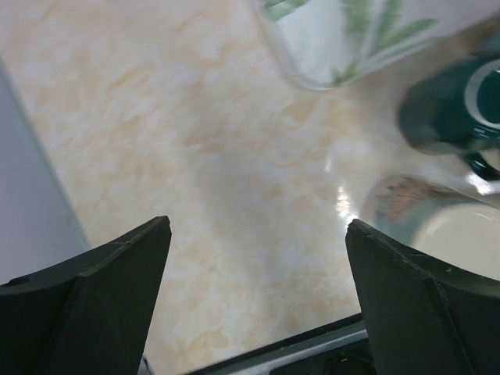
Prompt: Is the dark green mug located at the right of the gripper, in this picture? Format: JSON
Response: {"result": true}

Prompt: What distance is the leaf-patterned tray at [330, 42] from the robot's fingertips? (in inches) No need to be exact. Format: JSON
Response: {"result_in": 10}

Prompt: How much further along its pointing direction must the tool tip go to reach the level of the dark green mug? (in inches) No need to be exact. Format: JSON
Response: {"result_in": 4}

